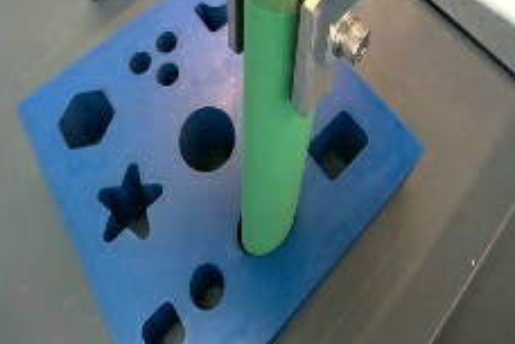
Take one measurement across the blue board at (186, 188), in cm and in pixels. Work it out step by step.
True size ≈ 23.8 cm
Edge pixels: (56, 77), (309, 293)
Apparent size = √((309 - 56)² + (293 - 77)²) = 333 px
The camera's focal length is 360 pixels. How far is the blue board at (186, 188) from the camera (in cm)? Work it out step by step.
Distance from the camera = focal length · true size / apparent size = 360 · 23.8 / 333 = 25.7 cm
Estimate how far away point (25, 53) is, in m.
0.369
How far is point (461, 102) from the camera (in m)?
0.340
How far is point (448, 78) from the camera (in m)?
0.352
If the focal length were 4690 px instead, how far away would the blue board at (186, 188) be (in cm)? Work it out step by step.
Distance from the camera = focal length · true size / apparent size = 4690 · 23.8 / 333 = 335.2 cm
